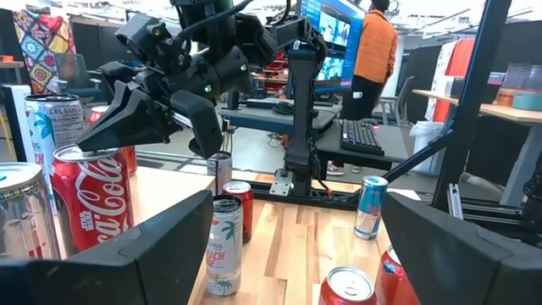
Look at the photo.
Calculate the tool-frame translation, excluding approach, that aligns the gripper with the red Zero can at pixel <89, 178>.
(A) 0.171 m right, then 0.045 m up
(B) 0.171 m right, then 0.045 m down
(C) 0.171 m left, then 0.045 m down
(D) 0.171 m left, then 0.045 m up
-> C
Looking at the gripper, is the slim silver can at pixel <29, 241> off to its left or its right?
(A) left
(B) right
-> A
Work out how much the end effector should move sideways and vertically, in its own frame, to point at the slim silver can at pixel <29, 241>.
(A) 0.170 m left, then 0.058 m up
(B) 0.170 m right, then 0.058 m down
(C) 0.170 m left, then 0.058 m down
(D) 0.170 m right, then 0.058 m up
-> C
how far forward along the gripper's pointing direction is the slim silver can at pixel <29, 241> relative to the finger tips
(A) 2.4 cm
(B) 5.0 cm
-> B
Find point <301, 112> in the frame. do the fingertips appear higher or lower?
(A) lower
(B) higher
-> A
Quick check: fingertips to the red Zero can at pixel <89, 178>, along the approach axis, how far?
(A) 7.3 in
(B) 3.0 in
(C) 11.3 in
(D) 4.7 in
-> D
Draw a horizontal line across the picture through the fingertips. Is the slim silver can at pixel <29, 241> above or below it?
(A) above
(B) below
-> B
